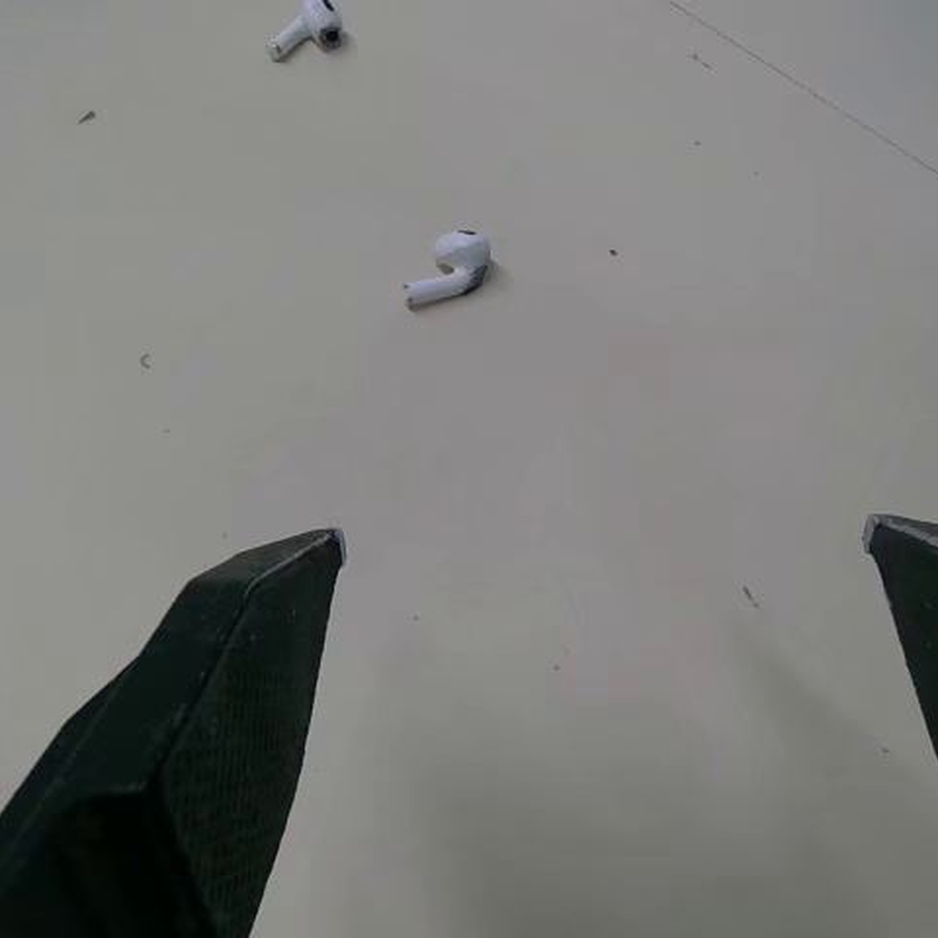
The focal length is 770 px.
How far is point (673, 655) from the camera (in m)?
0.157
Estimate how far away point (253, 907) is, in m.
0.071
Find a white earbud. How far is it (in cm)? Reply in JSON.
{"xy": [464, 255], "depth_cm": 21.7}
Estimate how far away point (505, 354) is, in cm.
20.6
